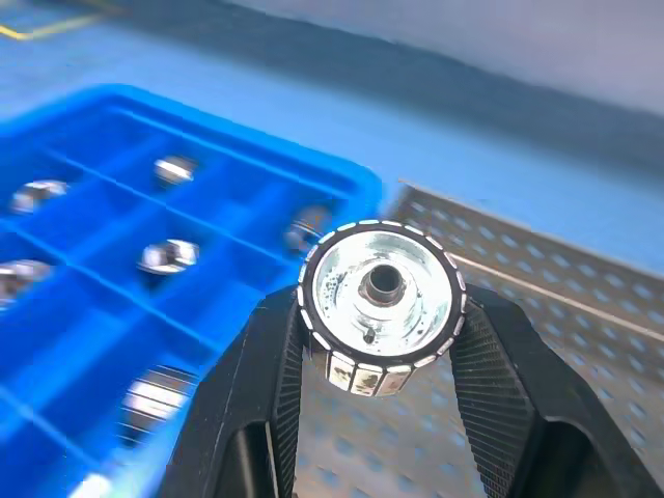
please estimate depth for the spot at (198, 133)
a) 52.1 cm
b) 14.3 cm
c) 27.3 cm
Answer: c) 27.3 cm
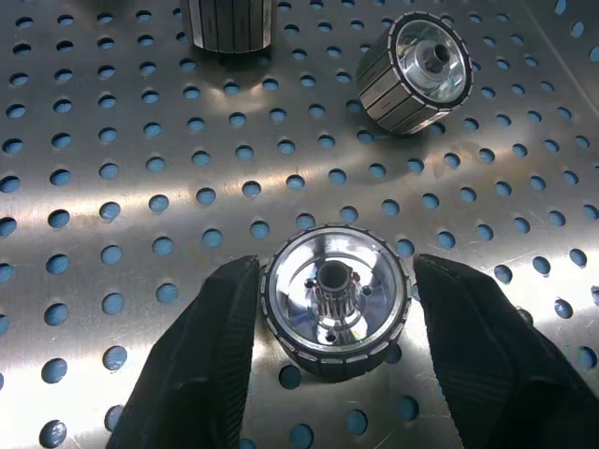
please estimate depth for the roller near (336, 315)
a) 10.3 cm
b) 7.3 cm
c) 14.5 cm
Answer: a) 10.3 cm
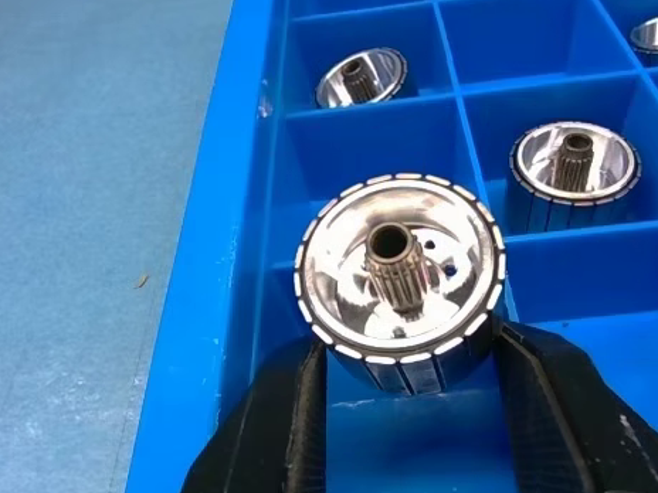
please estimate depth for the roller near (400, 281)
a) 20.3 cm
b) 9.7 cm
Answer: b) 9.7 cm
